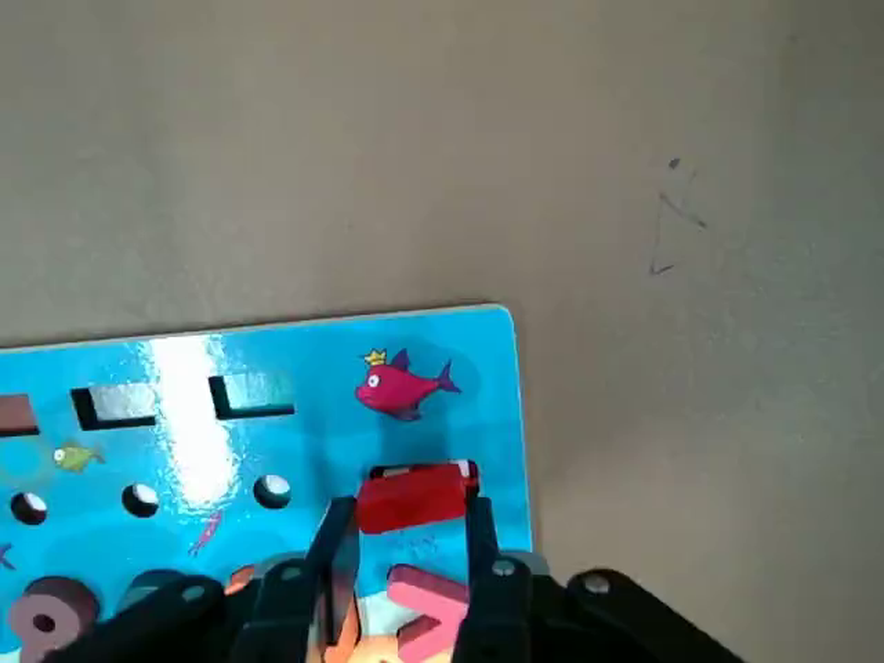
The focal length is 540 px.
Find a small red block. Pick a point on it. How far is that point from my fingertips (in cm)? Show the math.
Where the fingertips would meet: pixel (414, 521), depth ≈ 15.6 cm
Small red block: pixel (412, 497), depth ≈ 14.6 cm
Ahead = object depth - fingertip depth = 14.6 - 15.6 = -1.0 cm
Right of the fingertips ≈ 0.0 cm
Down from the fingertips ≈ -1.0 cm
Total distance = √(ahead² + right² + down²) = √((-1.0)² + 0.0² + (-1.0)²) = 1.4 cm
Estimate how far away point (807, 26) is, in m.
0.13
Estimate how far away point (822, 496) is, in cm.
16.5
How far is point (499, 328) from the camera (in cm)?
15.2
